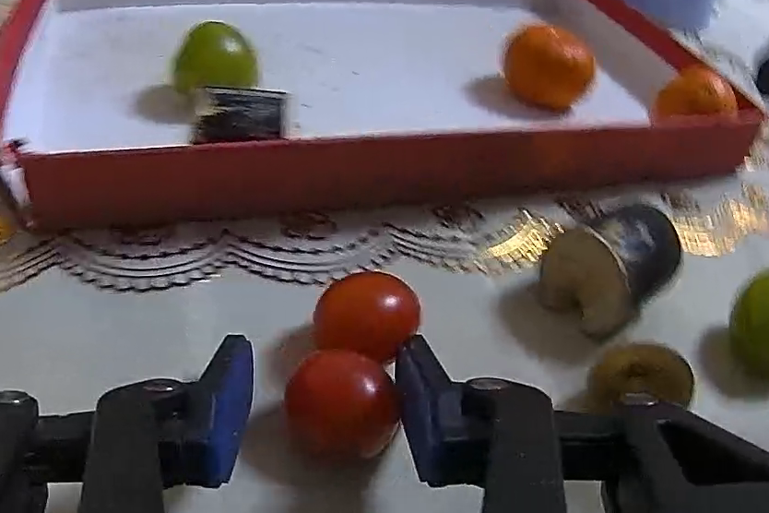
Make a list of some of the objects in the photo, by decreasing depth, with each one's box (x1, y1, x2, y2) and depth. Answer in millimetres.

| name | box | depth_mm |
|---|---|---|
| small orange fruit | [503, 24, 597, 112] | 300 |
| small orange fruit | [652, 65, 739, 119] | 274 |
| green round fruit | [172, 21, 259, 94] | 263 |
| black beige cylinder | [538, 203, 682, 338] | 188 |
| red cherry tomato | [314, 271, 420, 364] | 166 |
| red cherry tomato | [284, 350, 400, 459] | 136 |

